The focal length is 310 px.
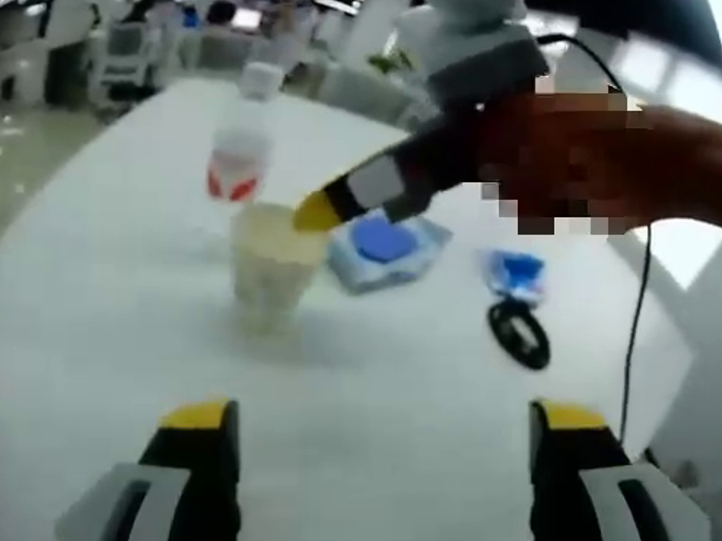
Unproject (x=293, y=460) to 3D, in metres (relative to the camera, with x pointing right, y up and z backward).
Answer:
(-0.045, -0.121, -0.170)

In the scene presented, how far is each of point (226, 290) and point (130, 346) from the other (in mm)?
100

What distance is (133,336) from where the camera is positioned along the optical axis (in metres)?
0.181

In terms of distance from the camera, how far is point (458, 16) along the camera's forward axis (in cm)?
10.8

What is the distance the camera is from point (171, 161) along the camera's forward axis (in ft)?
1.187

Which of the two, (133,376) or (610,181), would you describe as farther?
(133,376)

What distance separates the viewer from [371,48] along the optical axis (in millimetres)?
4288

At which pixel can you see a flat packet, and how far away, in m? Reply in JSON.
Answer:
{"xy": [382, 248], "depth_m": 0.370}

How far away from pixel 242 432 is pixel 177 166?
357 millimetres

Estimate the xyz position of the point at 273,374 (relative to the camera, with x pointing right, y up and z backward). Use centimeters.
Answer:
(-6.5, -7.5, -21.3)

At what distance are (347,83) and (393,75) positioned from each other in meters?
2.183

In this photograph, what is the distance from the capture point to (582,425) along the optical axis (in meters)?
0.077

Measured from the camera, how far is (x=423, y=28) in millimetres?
117

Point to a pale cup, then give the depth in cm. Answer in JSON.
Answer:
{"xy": [272, 263], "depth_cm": 19.0}

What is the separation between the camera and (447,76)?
11.9 centimetres

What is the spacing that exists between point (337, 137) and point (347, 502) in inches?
27.50

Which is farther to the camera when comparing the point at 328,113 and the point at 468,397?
the point at 328,113

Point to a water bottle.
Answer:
(241, 152)

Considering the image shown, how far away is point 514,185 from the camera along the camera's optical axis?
0.133 metres

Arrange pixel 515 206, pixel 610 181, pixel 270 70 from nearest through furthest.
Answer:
1. pixel 610 181
2. pixel 515 206
3. pixel 270 70
